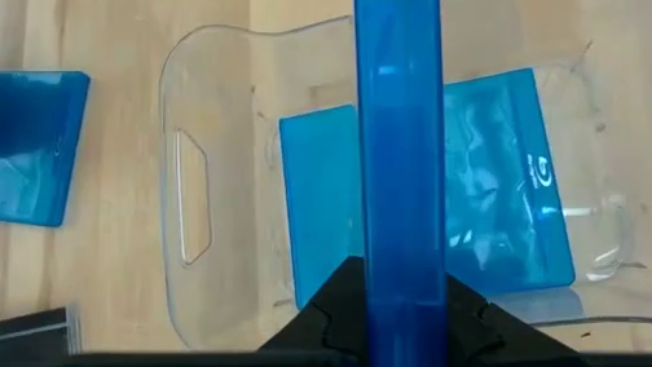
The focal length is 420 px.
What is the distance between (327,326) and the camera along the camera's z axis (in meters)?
0.065

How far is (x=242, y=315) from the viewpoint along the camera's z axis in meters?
0.300

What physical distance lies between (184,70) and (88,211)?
14.1cm

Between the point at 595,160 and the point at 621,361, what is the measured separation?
0.264 m

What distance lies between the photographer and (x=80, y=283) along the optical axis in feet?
1.130

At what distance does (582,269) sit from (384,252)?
233 mm

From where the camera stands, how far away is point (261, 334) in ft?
0.963

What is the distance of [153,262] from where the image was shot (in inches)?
12.96

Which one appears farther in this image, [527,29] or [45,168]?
[45,168]

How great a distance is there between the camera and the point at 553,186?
231mm

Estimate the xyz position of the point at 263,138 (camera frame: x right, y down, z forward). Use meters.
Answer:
(-0.047, -0.034, 0.323)

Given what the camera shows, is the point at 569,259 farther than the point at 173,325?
No

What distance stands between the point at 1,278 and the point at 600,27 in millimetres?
503

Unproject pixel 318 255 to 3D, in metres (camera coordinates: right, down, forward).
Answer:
(-0.004, 0.044, 0.261)

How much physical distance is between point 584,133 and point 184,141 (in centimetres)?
28.9

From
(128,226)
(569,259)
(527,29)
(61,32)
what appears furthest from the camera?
(61,32)

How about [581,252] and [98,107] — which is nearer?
[581,252]

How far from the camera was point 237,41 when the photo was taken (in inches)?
13.66

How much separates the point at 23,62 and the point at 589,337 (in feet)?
1.688

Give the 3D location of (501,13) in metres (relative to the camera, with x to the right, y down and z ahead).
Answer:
(0.122, -0.119, 0.290)

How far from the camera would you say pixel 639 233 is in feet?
0.783

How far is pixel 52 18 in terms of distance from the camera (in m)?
0.410

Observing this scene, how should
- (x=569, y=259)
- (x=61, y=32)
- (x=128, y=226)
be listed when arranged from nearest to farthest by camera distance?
(x=569, y=259) → (x=128, y=226) → (x=61, y=32)
